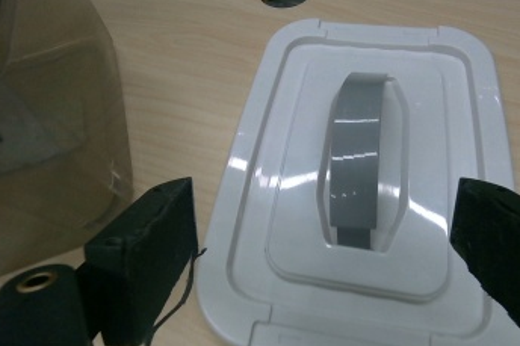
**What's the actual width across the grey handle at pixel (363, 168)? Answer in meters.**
roughly 0.025 meters

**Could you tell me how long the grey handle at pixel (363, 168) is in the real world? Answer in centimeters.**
That's around 9.7 centimeters.

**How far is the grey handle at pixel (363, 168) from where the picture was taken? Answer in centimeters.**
That's 16.8 centimeters.

